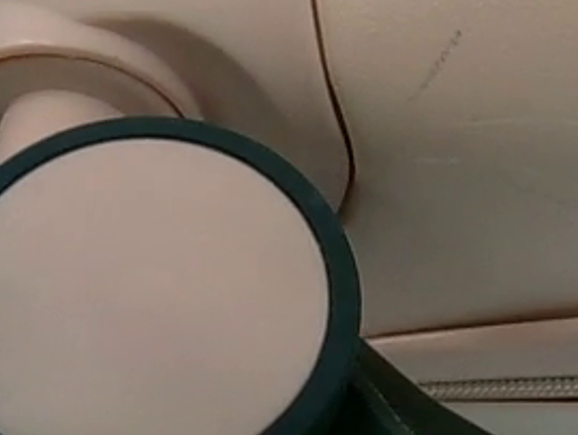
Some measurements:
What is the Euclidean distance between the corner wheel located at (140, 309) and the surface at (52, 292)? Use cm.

About 1.2 cm

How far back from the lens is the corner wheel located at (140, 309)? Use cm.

About 10.7 cm

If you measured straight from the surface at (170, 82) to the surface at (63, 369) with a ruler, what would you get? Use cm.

About 7.1 cm

